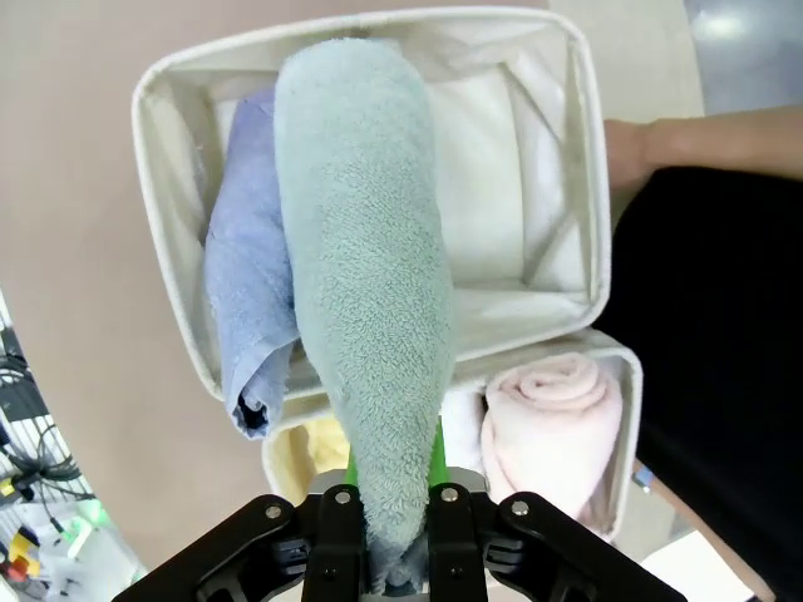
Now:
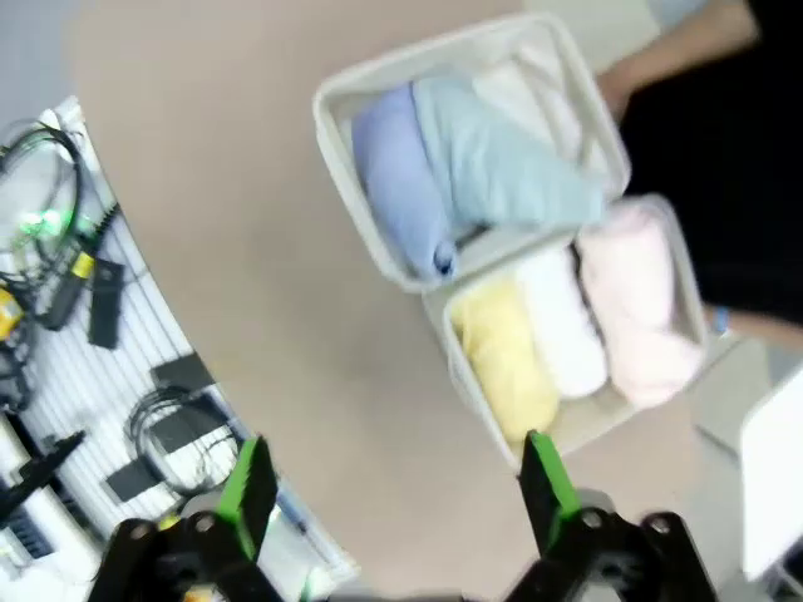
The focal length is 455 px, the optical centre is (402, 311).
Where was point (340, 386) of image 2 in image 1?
[165, 434]
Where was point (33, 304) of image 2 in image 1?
out of view
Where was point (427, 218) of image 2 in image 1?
[241, 327]
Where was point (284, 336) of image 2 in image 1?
[107, 361]
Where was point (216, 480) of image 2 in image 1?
[55, 461]
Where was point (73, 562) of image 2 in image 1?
out of view
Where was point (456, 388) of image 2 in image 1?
hidden
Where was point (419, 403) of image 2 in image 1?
[255, 476]
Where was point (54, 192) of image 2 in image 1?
out of view
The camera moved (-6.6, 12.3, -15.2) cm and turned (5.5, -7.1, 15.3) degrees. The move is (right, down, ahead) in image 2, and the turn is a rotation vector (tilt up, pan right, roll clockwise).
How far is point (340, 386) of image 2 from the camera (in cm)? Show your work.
Same point in image 1: (165, 434)
Lens distortion: too large to triangulate
Estimated depth ~ 57.3 cm
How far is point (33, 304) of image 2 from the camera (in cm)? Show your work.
Same point in image 1: out of view, so can't triangulate
Estimated depth ~ 61.7 cm
